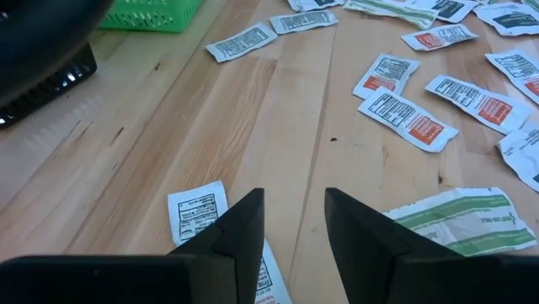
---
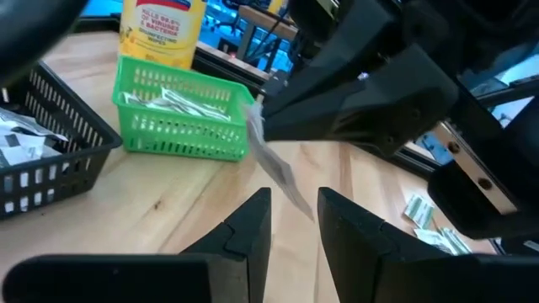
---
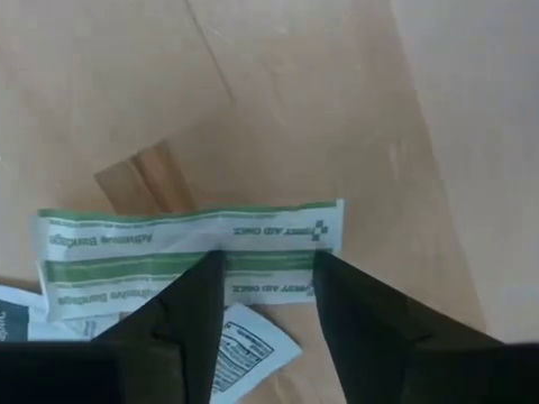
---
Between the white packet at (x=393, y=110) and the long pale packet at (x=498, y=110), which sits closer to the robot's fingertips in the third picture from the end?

the white packet

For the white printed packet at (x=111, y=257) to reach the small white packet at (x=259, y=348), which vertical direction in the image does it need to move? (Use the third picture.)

down

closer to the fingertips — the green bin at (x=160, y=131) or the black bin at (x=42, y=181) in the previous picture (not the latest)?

the black bin

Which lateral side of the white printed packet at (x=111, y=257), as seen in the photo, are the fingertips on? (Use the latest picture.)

right

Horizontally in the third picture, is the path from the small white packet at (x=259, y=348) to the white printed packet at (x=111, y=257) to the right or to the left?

left

